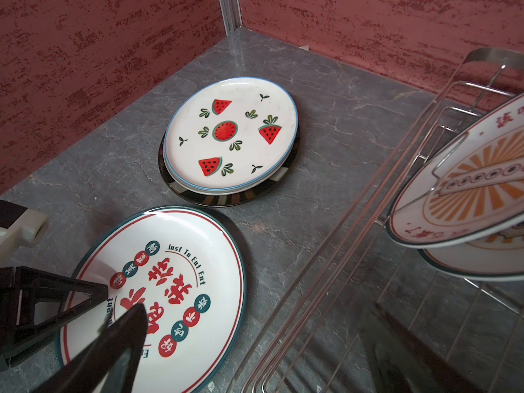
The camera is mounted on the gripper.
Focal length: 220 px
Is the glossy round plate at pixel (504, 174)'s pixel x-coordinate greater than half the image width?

yes

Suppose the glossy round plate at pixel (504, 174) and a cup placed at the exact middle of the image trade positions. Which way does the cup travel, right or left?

right

